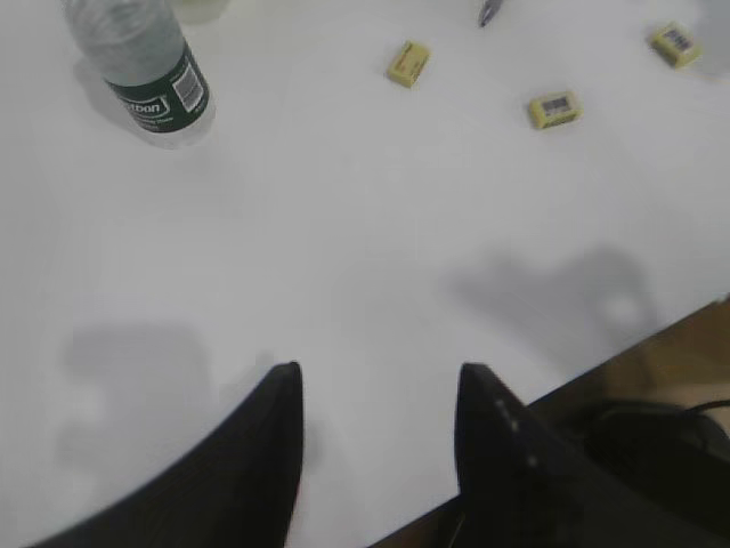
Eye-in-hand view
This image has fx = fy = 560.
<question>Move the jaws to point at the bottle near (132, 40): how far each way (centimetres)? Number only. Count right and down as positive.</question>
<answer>[-13.8, -7.0]</answer>
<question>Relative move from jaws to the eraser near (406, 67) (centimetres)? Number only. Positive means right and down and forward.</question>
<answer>[2.6, -5.1, 34.6]</answer>
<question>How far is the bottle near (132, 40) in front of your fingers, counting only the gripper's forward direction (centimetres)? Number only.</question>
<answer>24.7</answer>
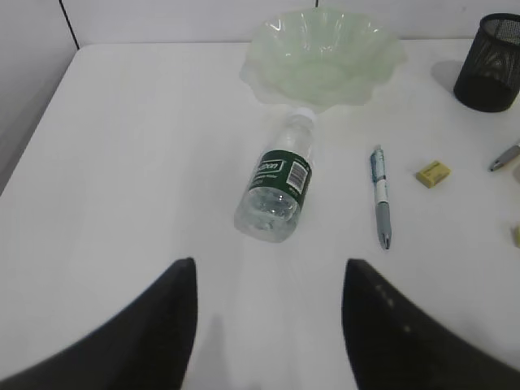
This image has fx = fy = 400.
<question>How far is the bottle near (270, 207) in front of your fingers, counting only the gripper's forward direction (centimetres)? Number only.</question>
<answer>24.3</answer>
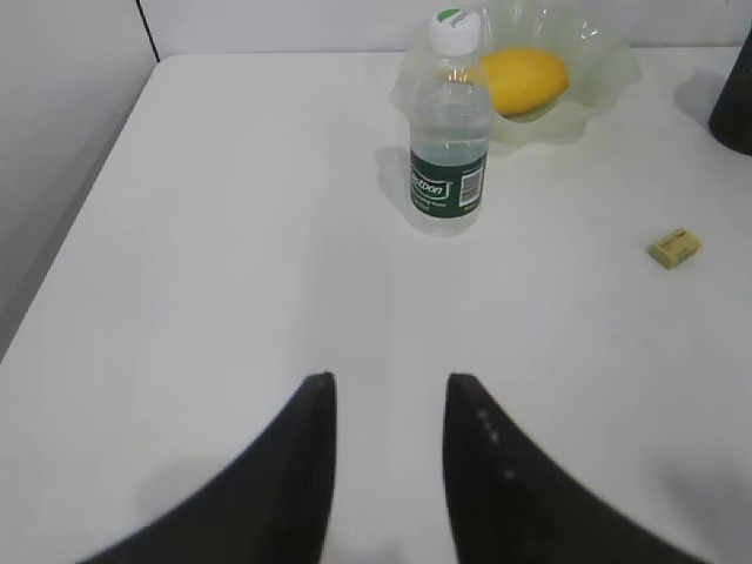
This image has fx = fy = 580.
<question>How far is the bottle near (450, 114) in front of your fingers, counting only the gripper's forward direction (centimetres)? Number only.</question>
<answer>30.0</answer>
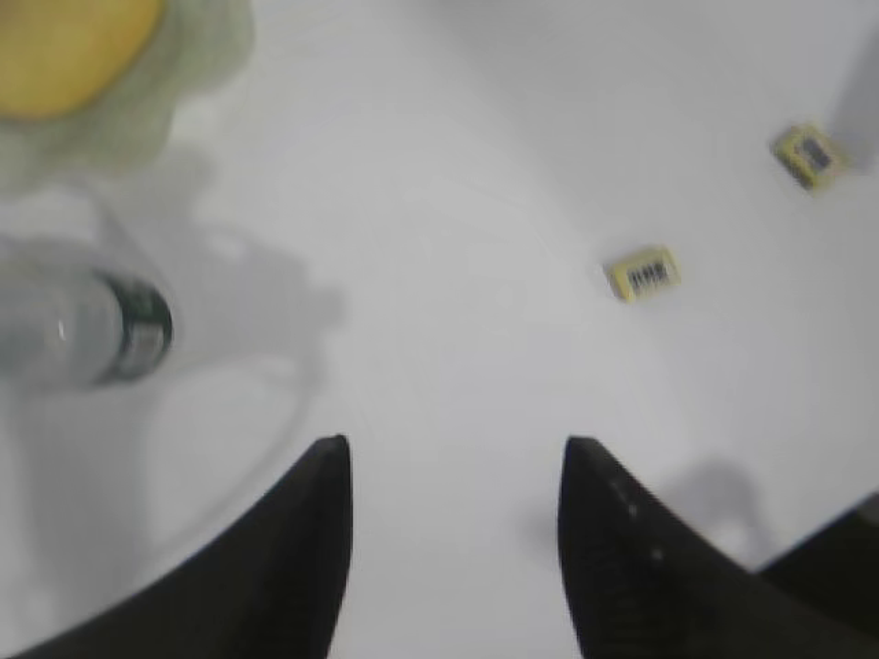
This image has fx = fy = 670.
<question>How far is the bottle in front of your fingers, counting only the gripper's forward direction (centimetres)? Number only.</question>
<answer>14.8</answer>
